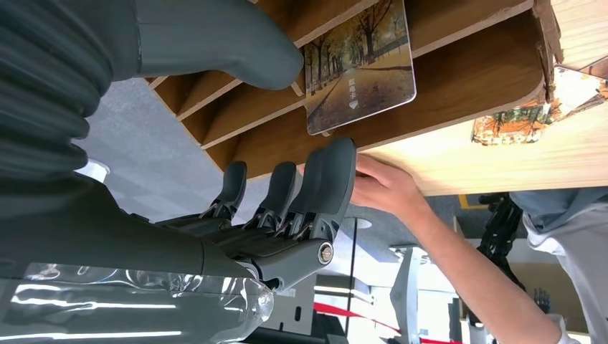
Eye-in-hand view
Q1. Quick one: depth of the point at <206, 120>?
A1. Approximately 8.2 in.

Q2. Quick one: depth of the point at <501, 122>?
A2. Approximately 12.0 in.

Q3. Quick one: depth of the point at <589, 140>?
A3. Approximately 12.3 in.

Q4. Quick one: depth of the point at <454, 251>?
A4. Approximately 17.0 in.

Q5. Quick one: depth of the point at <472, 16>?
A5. Approximately 4.2 in.

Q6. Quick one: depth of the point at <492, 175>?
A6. Approximately 15.4 in.

